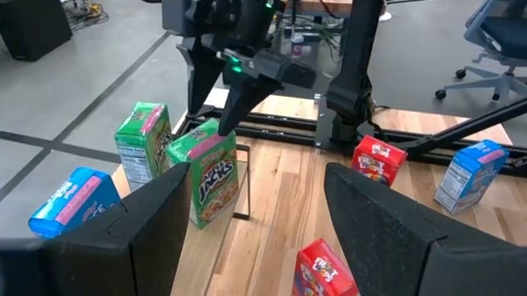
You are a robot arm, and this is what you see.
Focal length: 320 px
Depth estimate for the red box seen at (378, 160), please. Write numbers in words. Fifty-three centimetres
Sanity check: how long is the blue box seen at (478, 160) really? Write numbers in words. Fourteen centimetres
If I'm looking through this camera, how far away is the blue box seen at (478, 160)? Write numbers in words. Fifty centimetres
